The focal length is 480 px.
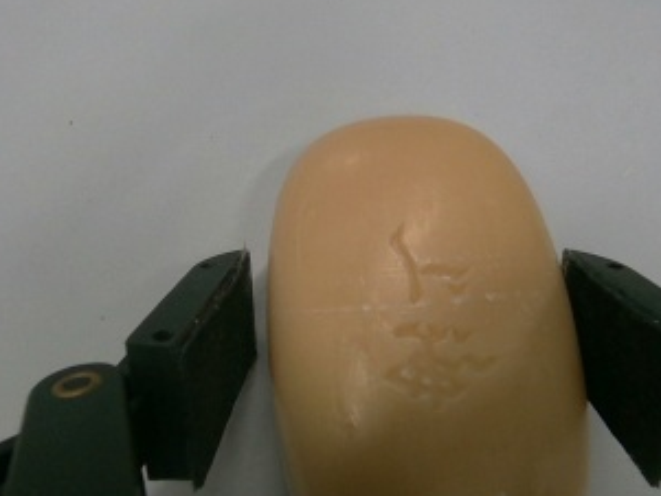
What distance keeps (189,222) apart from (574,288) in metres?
0.085

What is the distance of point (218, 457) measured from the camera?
0.087 meters

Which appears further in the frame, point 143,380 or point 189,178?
point 189,178

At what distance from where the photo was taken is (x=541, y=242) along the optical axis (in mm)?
84

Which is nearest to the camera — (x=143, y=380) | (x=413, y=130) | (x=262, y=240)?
(x=143, y=380)

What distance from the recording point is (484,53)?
0.129m

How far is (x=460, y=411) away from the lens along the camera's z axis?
0.232 ft

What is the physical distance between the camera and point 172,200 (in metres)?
0.117

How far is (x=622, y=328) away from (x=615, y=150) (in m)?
0.066

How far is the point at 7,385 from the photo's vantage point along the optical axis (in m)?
0.104

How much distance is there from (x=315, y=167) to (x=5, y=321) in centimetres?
7.9

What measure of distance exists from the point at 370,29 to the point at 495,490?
116mm

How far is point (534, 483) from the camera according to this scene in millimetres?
70

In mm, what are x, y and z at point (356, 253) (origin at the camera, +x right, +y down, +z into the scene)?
(4, 1, 79)

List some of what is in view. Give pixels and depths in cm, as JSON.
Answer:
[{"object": "soap", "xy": [427, 321], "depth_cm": 7.5}]

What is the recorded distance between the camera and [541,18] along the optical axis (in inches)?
5.21

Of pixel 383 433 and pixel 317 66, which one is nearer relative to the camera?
pixel 383 433

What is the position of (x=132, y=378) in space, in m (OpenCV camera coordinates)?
(-0.027, 0.018, 0.067)
